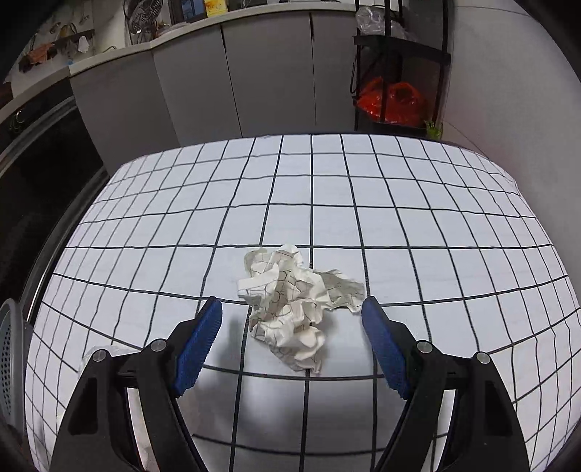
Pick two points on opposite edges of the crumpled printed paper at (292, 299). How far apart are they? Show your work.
Real span ≈ 4.3 cm
Edges: (267, 345), (310, 268)
Apparent span = √((310 - 267)² + (345 - 268)²) = 88 px
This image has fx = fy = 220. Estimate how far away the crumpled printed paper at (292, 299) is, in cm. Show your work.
Distance from the camera = focal length · real span / apparent span = 220 · 4.3 / 88 = 10.8 cm
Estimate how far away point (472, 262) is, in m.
0.144
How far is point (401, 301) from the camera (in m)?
0.134
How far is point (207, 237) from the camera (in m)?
0.183
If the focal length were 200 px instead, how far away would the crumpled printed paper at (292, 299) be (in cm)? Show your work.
Distance from the camera = focal length · real span / apparent span = 200 · 4.3 / 88 = 9.8 cm
